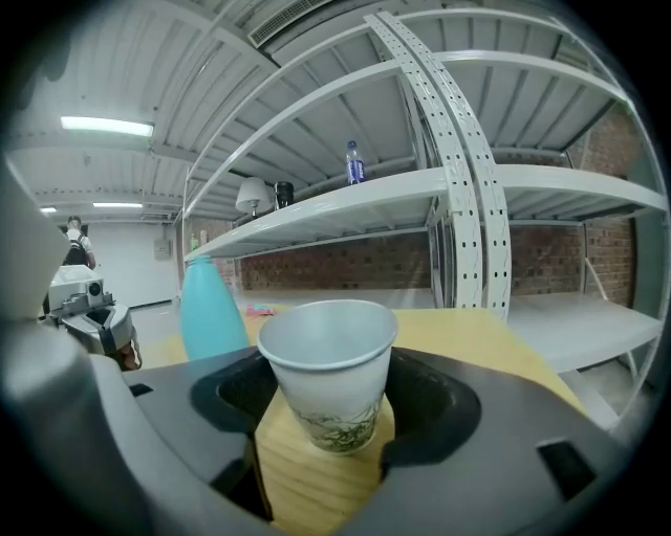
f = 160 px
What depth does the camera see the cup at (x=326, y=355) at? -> About 100 millimeters.
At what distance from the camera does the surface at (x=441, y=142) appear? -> About 232 millimeters.
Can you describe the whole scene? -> A gripper is positioned around a paper cup with a leafy pattern on a wooden-looking surface, with a turquoise bottle-shaped object nearby. Behind them are tall white metal shelves holding a few items, in front of a brick wall. The room has a white ceiling with bright strip lights, and part of another machine is visible on the left.
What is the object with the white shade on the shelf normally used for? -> Giving light
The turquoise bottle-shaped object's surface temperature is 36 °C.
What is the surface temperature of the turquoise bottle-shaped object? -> Its surface temperature is 36 °C.
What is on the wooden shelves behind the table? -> The shelves are white metal, not wooden, and they hold a small lamp, a dark object and a plastic bottle, among other things.
